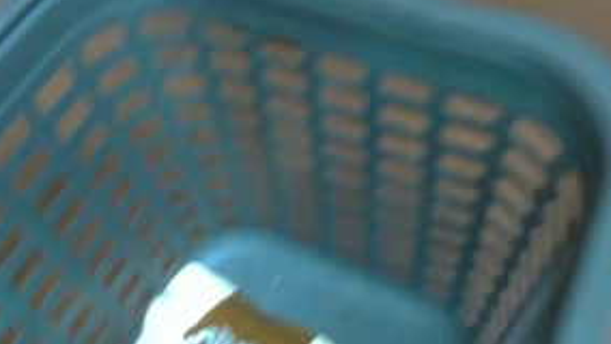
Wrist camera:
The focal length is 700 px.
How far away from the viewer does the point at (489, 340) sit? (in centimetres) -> 42.8 centimetres
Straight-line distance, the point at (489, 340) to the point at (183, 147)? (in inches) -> 9.0 inches
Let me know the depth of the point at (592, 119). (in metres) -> 0.275 metres
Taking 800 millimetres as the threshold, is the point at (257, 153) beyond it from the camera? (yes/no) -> No
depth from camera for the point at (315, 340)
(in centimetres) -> 48.3 centimetres
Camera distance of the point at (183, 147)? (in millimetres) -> 460 millimetres
